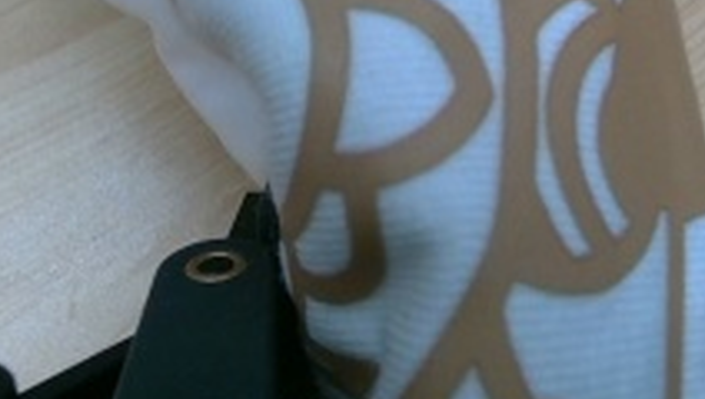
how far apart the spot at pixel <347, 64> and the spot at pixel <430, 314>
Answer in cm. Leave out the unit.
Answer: 2.2
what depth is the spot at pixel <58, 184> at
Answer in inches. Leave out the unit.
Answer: 6.3
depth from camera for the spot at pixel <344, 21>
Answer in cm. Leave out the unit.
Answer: 5.9
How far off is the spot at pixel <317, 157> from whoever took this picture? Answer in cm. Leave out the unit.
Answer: 6.2
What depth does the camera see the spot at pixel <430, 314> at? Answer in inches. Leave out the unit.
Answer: 2.4
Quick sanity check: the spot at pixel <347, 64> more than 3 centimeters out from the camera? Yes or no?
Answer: yes
